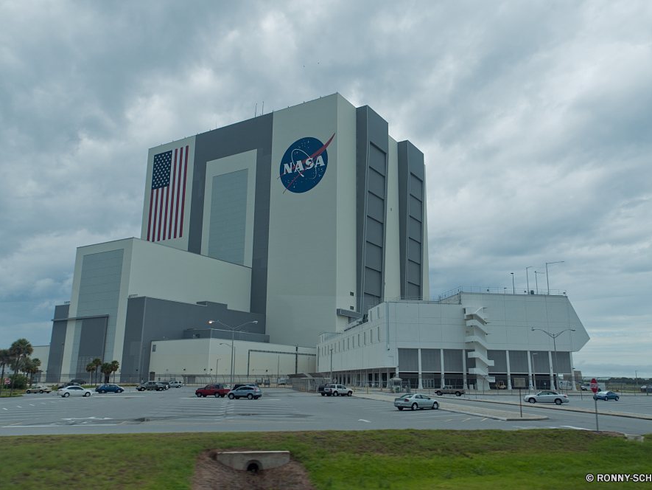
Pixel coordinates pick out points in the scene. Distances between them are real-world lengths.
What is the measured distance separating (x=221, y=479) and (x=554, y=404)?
44.7 meters

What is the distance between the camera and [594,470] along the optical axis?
17.4 m

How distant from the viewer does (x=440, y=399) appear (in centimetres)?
5529

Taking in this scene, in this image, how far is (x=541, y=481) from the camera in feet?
52.7

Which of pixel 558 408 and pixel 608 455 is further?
pixel 558 408

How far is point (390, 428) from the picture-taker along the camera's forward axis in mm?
24286

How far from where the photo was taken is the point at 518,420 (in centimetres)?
2970

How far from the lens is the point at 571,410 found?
39905 mm

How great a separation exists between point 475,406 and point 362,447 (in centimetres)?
2577

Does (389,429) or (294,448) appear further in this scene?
(389,429)

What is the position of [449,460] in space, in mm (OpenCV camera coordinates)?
(4327, 7525, 18038)

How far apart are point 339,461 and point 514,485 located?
5524 millimetres

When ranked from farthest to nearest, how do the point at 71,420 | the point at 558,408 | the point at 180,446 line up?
the point at 558,408
the point at 71,420
the point at 180,446

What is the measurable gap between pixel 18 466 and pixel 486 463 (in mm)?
14698

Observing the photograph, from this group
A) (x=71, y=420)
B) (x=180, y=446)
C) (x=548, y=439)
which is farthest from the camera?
(x=71, y=420)

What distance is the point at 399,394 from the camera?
67.4 metres

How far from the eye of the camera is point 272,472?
55.8ft

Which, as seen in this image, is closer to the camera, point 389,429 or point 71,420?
point 389,429

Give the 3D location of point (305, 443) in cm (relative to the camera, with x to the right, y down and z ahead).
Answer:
(-74, 719, 1869)

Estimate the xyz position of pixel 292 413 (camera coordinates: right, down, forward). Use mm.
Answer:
(-2216, 11084, 33981)

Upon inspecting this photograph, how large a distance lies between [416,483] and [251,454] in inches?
216

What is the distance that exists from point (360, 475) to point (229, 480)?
163 inches

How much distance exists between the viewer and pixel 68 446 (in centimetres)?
1708
